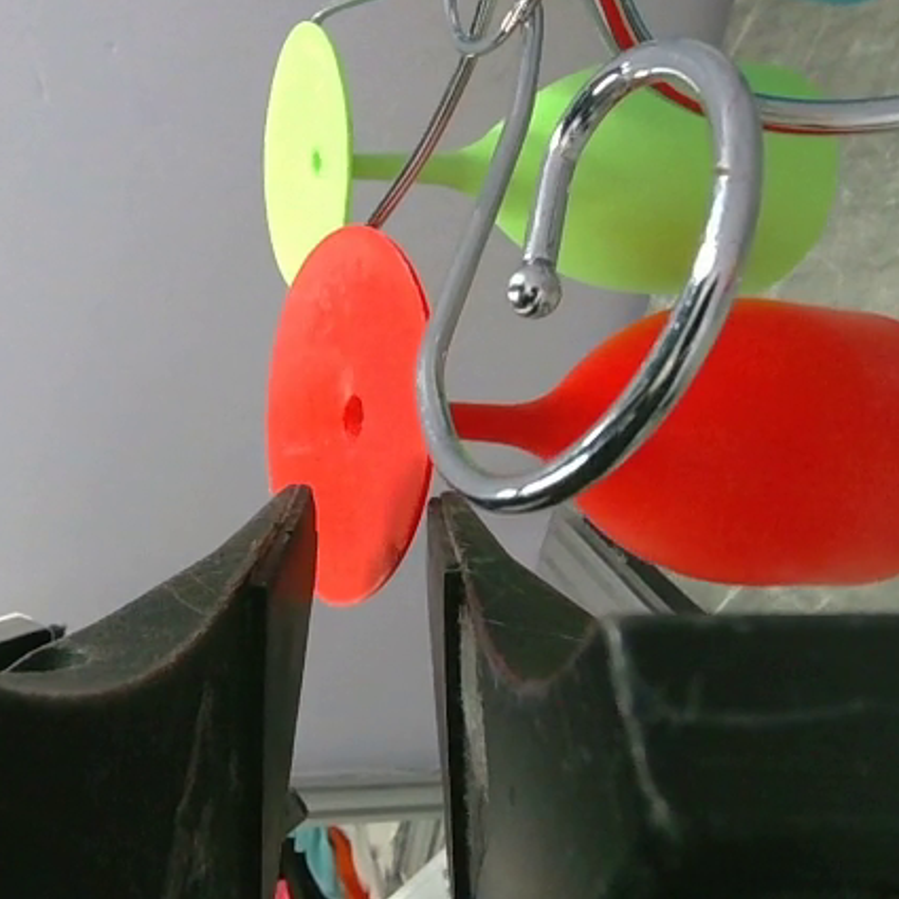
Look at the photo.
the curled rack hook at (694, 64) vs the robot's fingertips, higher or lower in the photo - higher
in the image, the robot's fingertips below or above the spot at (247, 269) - below
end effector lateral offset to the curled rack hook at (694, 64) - 0.029 meters to the right
